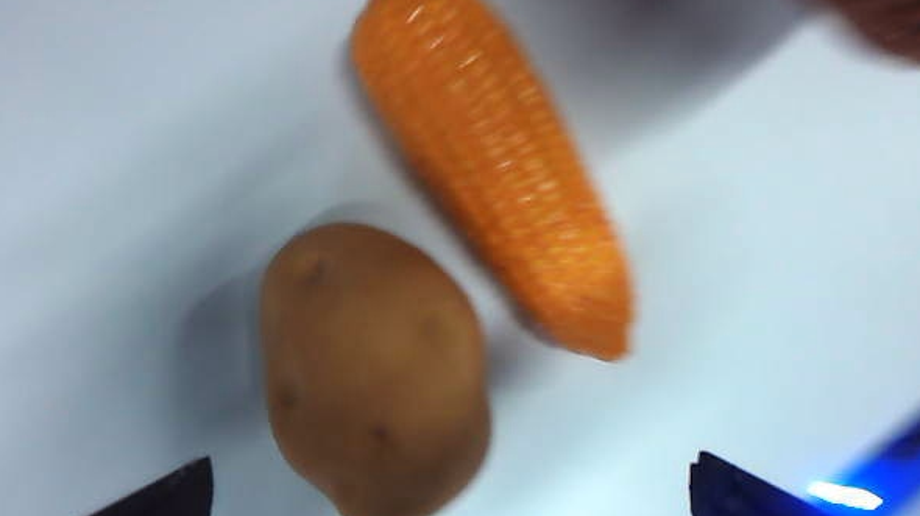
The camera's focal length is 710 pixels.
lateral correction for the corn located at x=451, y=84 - 0.001m left
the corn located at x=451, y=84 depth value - 0.202m
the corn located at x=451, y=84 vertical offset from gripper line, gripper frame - 0.068m up
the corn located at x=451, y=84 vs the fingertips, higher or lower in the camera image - higher
